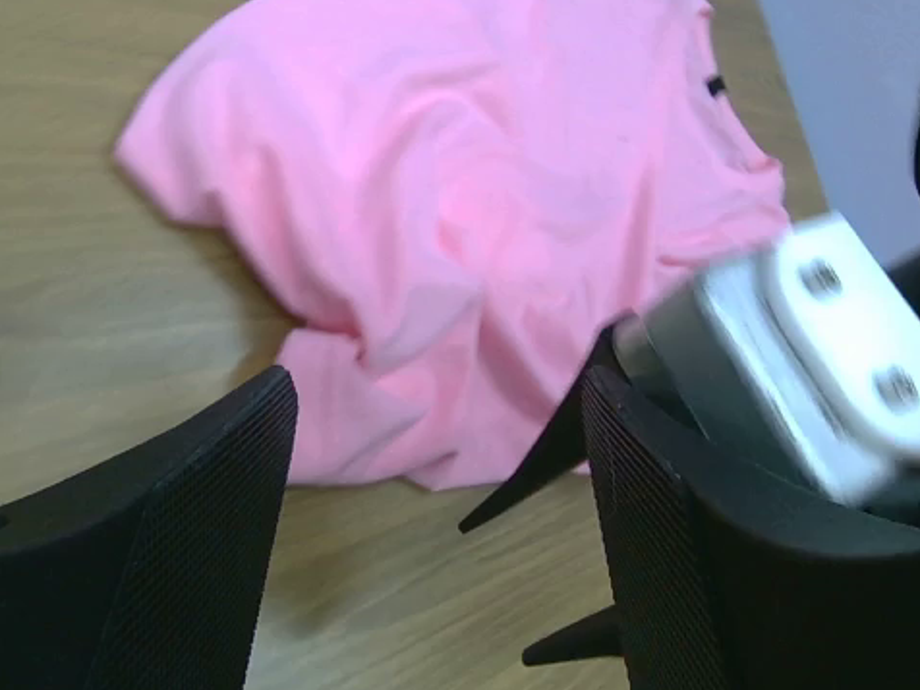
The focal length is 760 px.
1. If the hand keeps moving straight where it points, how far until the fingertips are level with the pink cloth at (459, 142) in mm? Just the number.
239
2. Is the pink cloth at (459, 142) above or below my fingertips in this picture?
above
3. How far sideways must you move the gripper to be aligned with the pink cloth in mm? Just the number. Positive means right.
2
